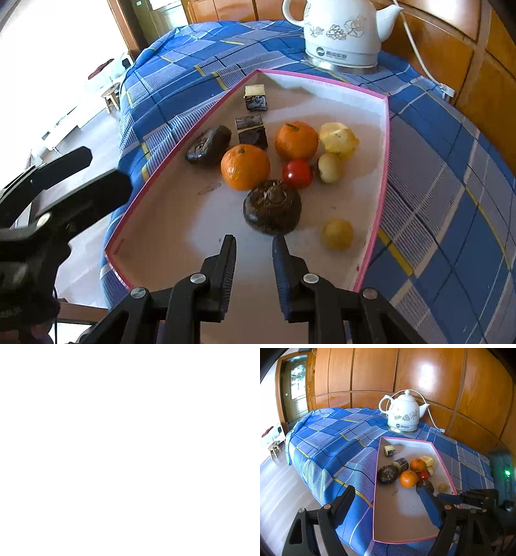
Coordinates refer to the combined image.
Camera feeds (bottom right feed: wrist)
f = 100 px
Estimate how far from the lens the spot at (x=404, y=396) is. I need it in cm. Leave out the unit. -> 37
Estimate how far from the lens the tray located at (x=404, y=524) is. I need it in cm. Leave out the unit. -> 16
Estimate how far from the lens the blue checked cloth located at (x=336, y=444) is. I need it in cm. Leave out the unit. -> 32
Estimate how far from the lens the spot at (x=379, y=422) is. I need it in cm. Leave out the unit. -> 49
Estimate how far from the lens the spot at (x=397, y=395) is. I need it in cm. Leave out the unit. -> 52
Estimate how far from the lens the spot at (x=346, y=439) is. I need it in cm. Leave out the unit. -> 35
